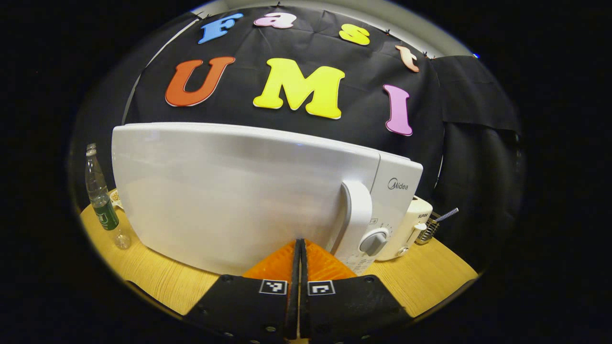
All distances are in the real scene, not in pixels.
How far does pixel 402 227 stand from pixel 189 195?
30.7cm

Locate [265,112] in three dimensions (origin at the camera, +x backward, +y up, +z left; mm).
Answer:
(-503, 257, 142)

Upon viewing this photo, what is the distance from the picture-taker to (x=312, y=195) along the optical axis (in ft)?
0.40

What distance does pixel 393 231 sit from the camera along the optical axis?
0.15 metres

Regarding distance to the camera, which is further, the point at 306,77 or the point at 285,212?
the point at 306,77

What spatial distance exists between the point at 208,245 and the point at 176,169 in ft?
0.32

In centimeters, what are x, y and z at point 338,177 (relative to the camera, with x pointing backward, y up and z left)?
(-11.8, -0.3, -2.7)

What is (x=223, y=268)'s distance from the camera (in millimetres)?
142

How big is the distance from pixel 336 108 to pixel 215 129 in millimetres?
549

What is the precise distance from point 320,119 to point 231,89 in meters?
0.37

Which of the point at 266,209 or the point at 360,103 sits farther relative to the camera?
the point at 360,103

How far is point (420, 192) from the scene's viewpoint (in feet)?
1.98

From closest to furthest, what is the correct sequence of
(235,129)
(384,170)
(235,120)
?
(235,129) → (384,170) → (235,120)

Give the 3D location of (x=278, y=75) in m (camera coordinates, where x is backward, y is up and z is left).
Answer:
(-0.475, 0.437, 0.102)

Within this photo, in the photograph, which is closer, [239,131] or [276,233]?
[239,131]

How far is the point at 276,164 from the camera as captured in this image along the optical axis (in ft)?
0.36

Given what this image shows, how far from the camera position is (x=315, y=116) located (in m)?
0.54

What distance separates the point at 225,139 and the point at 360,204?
0.11 meters

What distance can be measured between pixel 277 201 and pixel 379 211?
10.2cm

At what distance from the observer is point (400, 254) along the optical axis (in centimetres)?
23.5

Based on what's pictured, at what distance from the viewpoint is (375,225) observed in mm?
144

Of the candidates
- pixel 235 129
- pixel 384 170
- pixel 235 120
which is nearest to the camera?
pixel 235 129

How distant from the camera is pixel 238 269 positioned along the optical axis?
14.3cm
